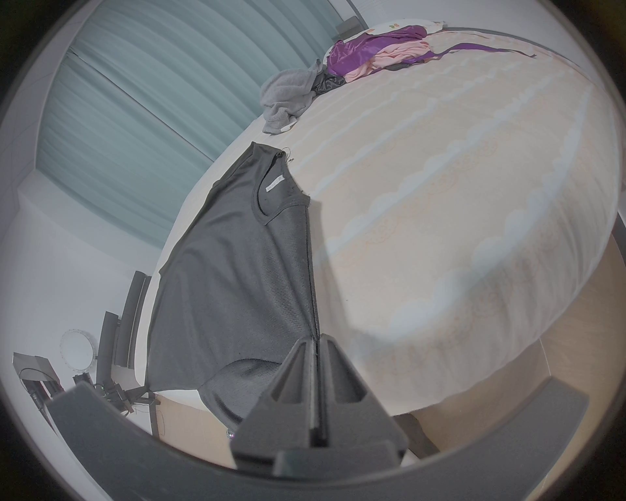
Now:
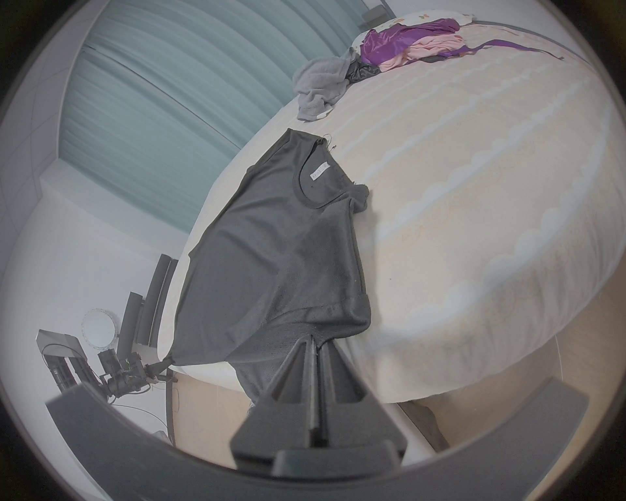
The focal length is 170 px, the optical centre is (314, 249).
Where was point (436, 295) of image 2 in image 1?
[381, 317]
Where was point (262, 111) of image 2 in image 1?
[236, 123]
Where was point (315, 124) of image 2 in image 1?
[279, 137]
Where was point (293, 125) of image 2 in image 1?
[259, 138]
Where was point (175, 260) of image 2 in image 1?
[149, 277]
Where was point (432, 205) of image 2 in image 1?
[380, 217]
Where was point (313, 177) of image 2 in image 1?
[267, 190]
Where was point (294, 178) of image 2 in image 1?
[254, 192]
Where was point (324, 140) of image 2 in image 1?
[283, 153]
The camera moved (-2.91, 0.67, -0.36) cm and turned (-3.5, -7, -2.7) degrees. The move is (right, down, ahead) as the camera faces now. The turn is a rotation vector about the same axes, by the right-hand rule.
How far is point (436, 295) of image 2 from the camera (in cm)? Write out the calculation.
Same point in image 1: (381, 317)
Lens distortion: too large to triangulate
Estimated depth ~ 9.2 cm
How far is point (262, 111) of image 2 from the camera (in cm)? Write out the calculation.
Same point in image 1: (236, 123)
Lens distortion: too large to triangulate
Estimated depth ~ 119.1 cm
